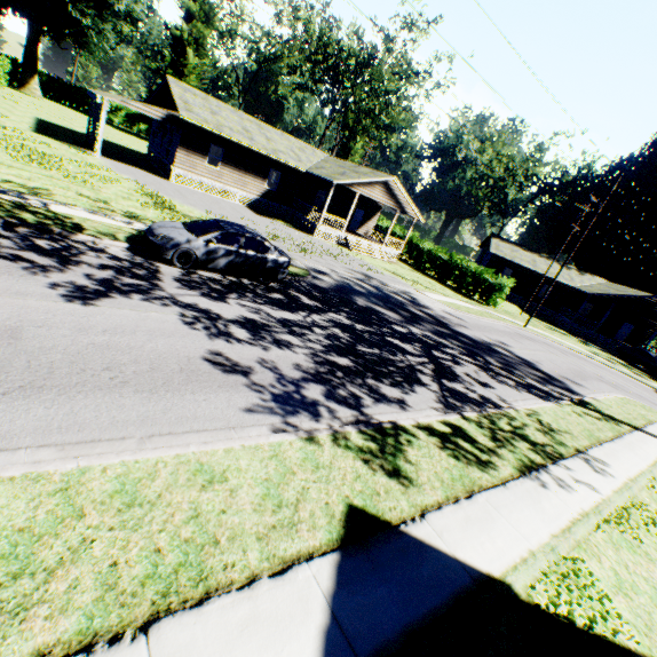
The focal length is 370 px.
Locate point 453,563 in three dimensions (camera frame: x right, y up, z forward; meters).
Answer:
(1.77, -3.33, 5.12)

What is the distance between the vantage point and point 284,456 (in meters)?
5.78

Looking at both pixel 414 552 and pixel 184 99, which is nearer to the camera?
pixel 414 552

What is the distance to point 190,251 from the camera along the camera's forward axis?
1169 centimetres

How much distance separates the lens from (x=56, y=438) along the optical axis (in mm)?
4690

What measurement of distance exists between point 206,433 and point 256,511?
1.62m

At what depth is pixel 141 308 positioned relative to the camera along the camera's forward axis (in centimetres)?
852

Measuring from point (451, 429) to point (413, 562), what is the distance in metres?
4.29

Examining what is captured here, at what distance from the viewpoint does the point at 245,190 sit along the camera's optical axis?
3010 cm

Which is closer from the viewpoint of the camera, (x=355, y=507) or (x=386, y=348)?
(x=355, y=507)

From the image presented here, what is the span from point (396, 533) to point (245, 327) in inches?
245

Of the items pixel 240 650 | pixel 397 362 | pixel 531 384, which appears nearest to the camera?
pixel 240 650

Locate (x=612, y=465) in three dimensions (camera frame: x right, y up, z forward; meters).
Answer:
(8.30, -4.00, 10.53)

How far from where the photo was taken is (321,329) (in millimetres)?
11731

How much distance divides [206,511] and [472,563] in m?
3.84

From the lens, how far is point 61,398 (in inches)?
208

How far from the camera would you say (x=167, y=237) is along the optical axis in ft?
37.1

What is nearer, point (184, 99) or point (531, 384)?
point (531, 384)

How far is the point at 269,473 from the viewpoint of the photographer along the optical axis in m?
5.34

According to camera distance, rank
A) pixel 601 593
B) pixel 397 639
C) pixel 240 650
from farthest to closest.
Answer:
pixel 601 593 > pixel 397 639 > pixel 240 650

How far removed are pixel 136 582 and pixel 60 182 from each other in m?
17.5

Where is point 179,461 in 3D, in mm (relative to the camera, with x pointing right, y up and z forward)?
(-2007, -1797, 4928)

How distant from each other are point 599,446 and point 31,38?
224ft
